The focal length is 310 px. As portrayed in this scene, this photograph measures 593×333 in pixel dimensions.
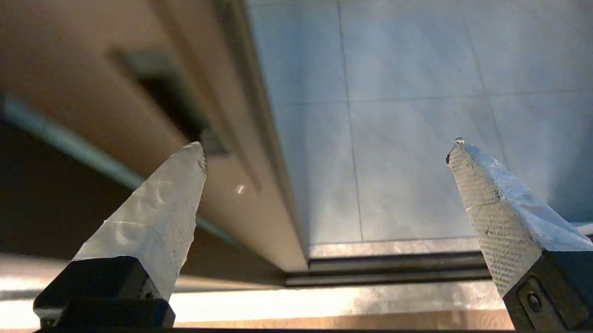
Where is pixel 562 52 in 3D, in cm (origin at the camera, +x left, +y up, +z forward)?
(-118.1, 50.6, 134.9)

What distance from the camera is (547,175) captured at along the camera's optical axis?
116.8 cm

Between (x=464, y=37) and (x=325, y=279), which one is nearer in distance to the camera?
(x=325, y=279)

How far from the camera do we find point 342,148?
1.26 meters

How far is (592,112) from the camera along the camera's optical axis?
124.1 cm

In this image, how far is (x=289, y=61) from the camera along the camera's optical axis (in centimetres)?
141.5

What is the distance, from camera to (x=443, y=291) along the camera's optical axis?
102.0cm

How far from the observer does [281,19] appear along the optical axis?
1.50 meters

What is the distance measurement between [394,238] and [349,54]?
0.83m

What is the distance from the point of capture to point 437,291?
1.02 m

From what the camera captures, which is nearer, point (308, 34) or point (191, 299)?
point (191, 299)

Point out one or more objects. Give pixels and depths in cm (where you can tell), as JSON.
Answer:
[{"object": "floor sill", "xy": [281, 299], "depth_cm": 105.4}, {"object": "nearby door stile", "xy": [137, 87]}]

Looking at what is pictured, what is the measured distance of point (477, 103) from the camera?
129.3 cm

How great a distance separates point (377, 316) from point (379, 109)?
79.9 cm

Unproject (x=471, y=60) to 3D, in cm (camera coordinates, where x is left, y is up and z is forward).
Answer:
(-77.8, 47.5, 136.8)

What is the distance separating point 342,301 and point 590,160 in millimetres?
1108

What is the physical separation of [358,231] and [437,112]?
0.61 meters
